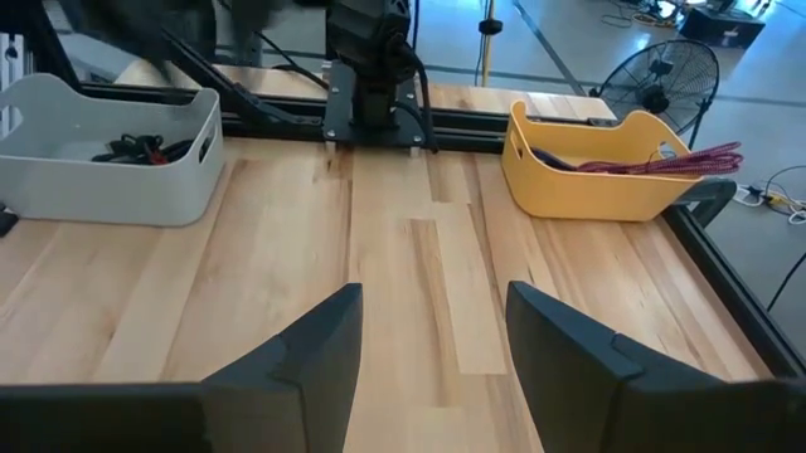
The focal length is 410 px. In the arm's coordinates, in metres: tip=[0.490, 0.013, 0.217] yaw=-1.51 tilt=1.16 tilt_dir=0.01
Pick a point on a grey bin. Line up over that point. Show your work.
Grey bin: pixel (87, 176)
Spot straight below the gripper: below the image
Error right in the image: about -0.260 m
Error up in the image: about 0.210 m
Image right, in the arm's axes = (cos(yaw), sin(yaw)) = (cos(-1.51), sin(-1.51)) = (0.061, -0.998)
Image up, in the arm's axes = (-sin(yaw), cos(yaw)) = (0.998, 0.061)
Move = error right * image right + error up * image up = -0.260 * (0.061, -0.998) + 0.210 * (0.998, 0.061) = (0.194, 0.272) m
New position = tip + move = (0.490, 0.013) + (0.194, 0.272) = (0.684, 0.285) m
Length of the move = sqrt(0.194^2 + 0.272^2) = 0.334 m
Lined up to begin with (within 0.02 m)? 0.334 >= 0.02, so no
